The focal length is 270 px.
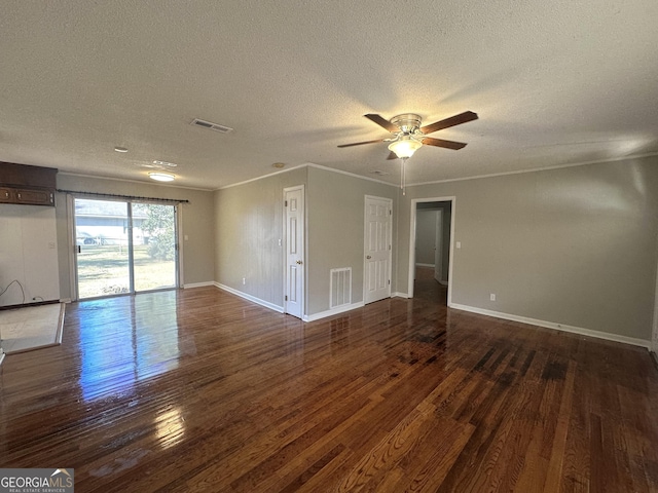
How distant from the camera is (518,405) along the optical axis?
2.31m

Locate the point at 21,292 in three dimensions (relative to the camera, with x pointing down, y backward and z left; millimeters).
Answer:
(814, -4824, 5479)

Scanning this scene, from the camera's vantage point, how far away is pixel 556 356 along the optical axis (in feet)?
10.5

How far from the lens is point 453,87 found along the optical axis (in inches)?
75.9

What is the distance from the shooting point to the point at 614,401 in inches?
93.6

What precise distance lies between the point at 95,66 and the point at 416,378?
11.6ft

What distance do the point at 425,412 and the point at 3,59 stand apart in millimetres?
3724

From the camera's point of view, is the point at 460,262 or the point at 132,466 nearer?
the point at 132,466

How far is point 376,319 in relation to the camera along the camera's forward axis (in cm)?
446

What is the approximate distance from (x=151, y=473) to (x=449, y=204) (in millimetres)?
7590

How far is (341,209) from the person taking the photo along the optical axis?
4.79 meters

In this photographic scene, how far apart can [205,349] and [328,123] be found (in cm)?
295

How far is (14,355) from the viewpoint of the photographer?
301 cm

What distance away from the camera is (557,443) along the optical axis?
6.22 ft

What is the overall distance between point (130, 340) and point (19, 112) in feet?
8.74

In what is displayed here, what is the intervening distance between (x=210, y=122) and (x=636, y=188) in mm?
5249

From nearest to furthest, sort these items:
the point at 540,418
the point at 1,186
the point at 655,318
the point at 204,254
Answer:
the point at 540,418
the point at 655,318
the point at 1,186
the point at 204,254

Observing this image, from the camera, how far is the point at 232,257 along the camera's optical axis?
250 inches

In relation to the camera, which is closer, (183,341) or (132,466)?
(132,466)

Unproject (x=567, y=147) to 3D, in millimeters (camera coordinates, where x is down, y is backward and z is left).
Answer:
(-1172, -3203, -2812)

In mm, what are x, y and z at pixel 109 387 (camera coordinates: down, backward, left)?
(1289, -2473, 2002)

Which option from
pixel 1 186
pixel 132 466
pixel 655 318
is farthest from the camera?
pixel 1 186

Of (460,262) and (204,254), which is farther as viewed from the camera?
(204,254)
